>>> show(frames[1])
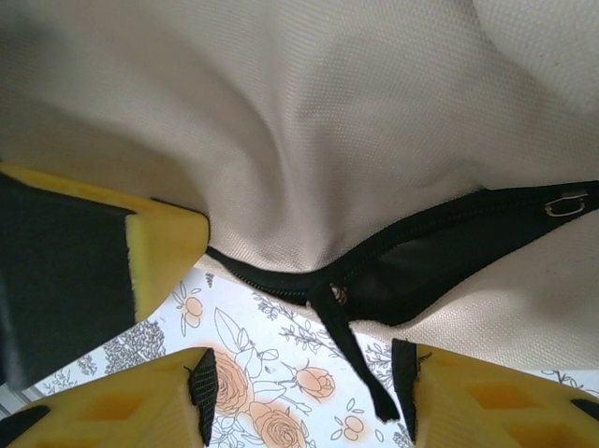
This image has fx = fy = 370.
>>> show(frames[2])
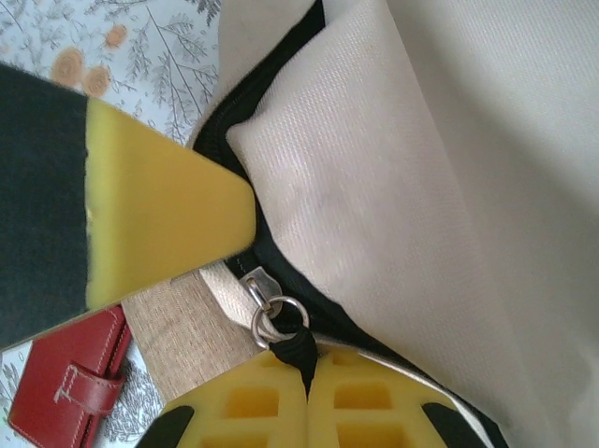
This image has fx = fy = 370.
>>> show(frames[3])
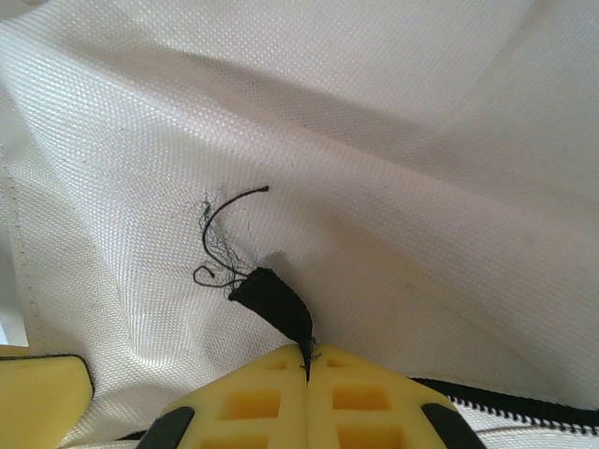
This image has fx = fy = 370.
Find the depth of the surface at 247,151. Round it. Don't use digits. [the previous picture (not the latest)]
four inches
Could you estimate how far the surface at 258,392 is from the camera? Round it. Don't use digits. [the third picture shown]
three inches
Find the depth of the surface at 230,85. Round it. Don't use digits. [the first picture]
five inches
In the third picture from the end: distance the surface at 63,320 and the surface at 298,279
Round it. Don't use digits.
three inches
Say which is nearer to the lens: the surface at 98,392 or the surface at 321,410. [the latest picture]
the surface at 321,410
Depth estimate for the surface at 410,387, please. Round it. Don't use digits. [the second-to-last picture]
three inches
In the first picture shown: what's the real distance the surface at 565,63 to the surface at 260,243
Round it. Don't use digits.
four inches
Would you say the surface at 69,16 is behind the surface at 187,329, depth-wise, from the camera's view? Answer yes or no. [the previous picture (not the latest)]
yes
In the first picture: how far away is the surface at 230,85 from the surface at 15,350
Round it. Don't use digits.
four inches
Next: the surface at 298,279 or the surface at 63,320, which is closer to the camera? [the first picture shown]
the surface at 63,320
